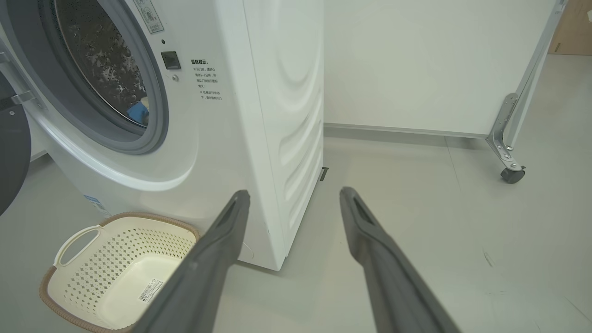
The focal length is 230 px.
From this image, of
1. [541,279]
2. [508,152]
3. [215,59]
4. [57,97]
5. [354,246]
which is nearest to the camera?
[354,246]

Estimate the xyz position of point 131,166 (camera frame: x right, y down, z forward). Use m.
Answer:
(-0.351, 0.002, 0.470)

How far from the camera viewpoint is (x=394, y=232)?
0.614 meters

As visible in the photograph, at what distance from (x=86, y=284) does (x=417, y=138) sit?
3.799 feet

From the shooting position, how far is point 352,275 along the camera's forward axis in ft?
1.731

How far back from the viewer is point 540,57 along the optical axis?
639 mm

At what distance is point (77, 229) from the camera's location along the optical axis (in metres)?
0.686

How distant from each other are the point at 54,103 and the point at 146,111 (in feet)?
0.530

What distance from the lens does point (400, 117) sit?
86.4cm

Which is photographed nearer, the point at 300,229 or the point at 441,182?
the point at 300,229

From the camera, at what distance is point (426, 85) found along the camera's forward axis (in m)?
0.770

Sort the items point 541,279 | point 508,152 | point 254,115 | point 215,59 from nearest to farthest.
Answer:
point 215,59
point 254,115
point 541,279
point 508,152

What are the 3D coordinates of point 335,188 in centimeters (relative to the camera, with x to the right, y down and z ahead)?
(12.8, 7.6, 76.1)

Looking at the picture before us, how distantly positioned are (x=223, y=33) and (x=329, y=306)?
1.708 ft

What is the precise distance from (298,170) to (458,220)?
47.4cm

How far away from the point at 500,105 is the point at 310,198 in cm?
71.0

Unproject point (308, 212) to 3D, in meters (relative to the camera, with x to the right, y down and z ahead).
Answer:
(0.034, 0.143, 0.685)

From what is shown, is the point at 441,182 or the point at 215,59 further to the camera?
the point at 441,182

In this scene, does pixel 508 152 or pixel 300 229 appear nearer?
pixel 300 229

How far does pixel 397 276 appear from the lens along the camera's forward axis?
6.5 centimetres

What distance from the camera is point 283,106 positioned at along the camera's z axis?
0.403 m

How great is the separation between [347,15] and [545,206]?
0.834 meters

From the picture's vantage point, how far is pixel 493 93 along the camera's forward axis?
72.6cm
